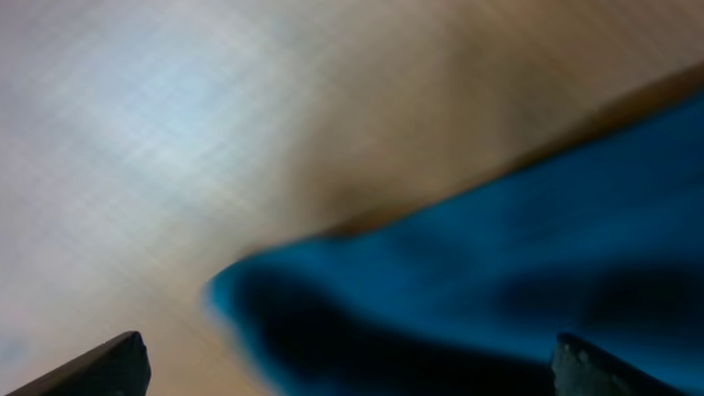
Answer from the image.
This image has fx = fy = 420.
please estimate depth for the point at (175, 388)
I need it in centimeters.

19.5 cm

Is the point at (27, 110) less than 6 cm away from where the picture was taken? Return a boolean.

false

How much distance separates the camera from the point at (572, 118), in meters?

0.098 m

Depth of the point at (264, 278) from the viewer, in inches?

5.7 in

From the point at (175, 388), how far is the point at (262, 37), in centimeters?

17.0 cm

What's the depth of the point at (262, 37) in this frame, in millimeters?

105 mm

